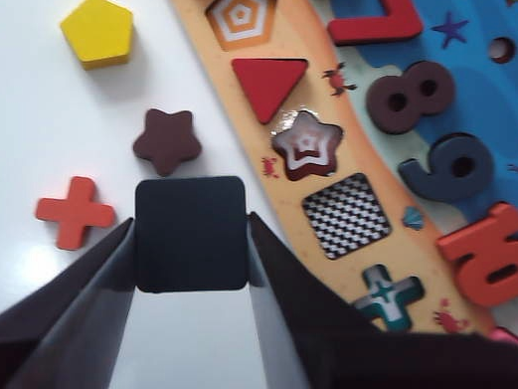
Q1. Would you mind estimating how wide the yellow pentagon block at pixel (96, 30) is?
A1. ~3.5 cm

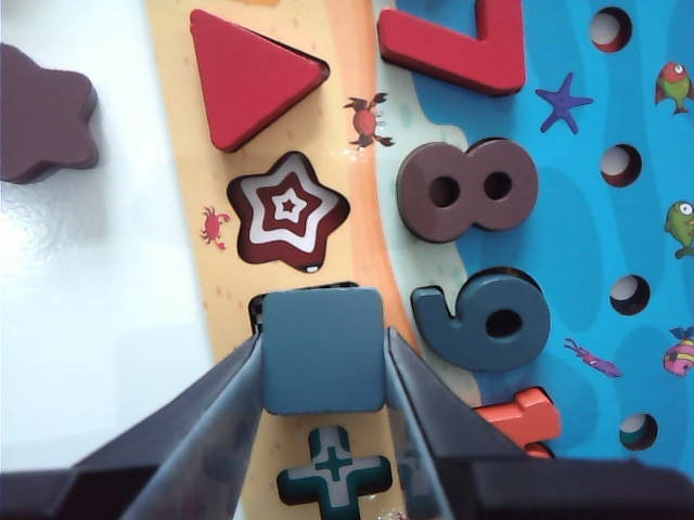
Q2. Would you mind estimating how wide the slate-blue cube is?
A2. ~2.7 cm

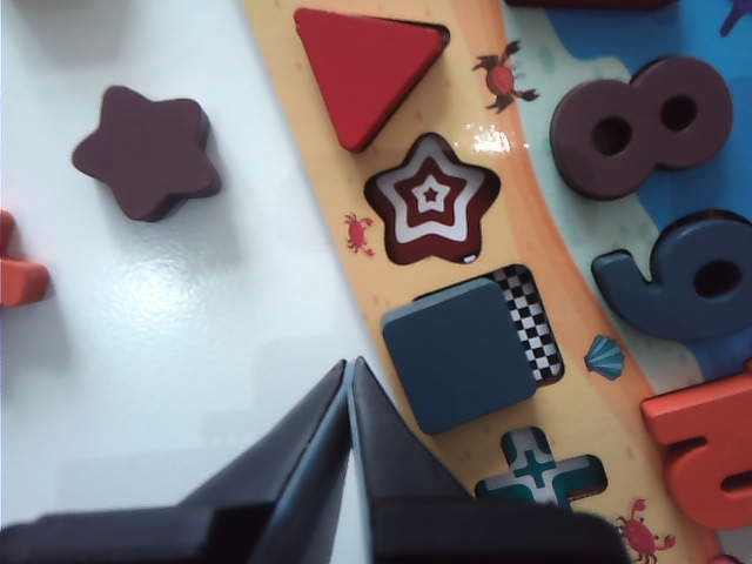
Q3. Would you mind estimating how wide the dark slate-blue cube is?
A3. ~3.2 cm

